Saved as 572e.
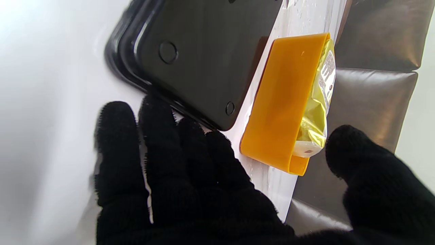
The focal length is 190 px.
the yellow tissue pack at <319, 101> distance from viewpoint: 7.7 inches
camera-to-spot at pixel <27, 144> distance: 3.1 inches
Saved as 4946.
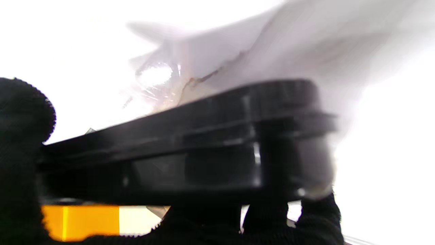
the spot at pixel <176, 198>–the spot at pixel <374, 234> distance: 13.4 inches
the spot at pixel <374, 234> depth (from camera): 10.4 inches
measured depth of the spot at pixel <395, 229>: 8.7 inches
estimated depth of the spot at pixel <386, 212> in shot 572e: 2.5 inches
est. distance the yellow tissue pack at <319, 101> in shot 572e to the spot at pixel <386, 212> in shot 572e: 6.0 inches
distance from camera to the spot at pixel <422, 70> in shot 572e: 16.5 inches
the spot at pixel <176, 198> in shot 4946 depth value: 2.7 inches
